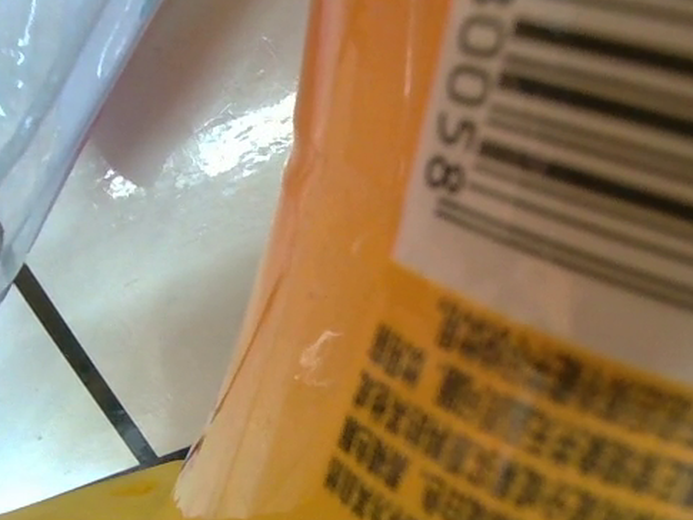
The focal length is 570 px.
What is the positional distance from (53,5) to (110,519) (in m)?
0.070

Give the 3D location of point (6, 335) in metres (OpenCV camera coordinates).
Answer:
(-0.058, 0.013, 0.099)

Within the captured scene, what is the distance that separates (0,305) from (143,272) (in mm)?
26

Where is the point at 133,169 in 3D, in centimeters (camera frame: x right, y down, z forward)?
(-3.2, -1.4, 8.8)

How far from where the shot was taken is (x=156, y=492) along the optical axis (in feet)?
0.256

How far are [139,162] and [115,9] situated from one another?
0.021 meters

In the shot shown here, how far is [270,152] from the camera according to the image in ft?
0.282

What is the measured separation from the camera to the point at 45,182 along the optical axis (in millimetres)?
90

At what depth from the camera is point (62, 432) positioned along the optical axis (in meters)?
0.105

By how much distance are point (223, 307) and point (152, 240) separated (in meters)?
0.015

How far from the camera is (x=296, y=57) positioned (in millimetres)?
82

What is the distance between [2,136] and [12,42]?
1.4cm

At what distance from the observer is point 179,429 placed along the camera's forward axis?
103 millimetres

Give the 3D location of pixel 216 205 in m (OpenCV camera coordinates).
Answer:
(-0.020, -0.008, 0.089)

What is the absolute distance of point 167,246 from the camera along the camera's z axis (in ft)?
0.301

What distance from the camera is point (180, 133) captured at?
0.283 ft

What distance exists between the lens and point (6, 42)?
0.084 metres
